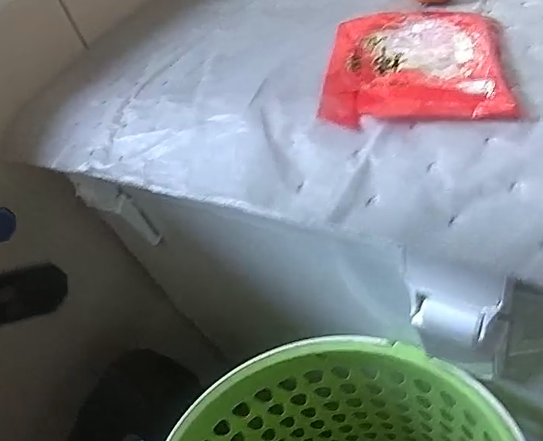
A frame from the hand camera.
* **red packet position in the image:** x=418, y=70
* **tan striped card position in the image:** tan striped card not found
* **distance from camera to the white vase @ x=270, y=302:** not visible
